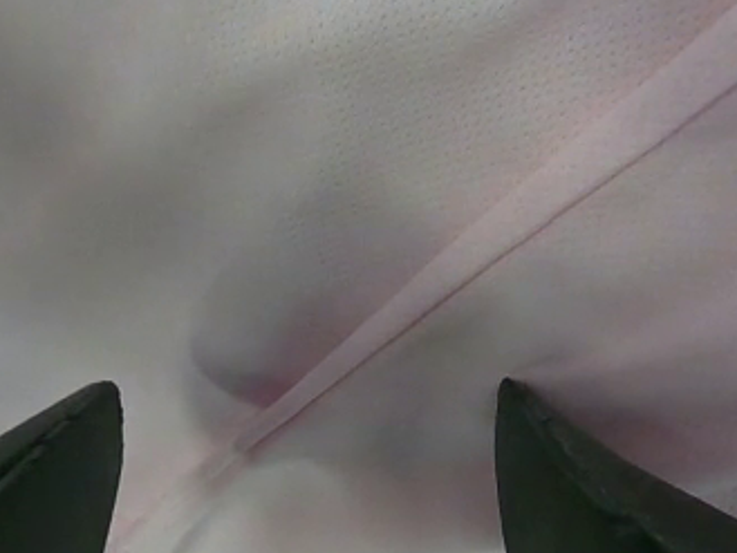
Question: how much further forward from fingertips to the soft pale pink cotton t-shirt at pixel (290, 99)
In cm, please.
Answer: 3.1cm

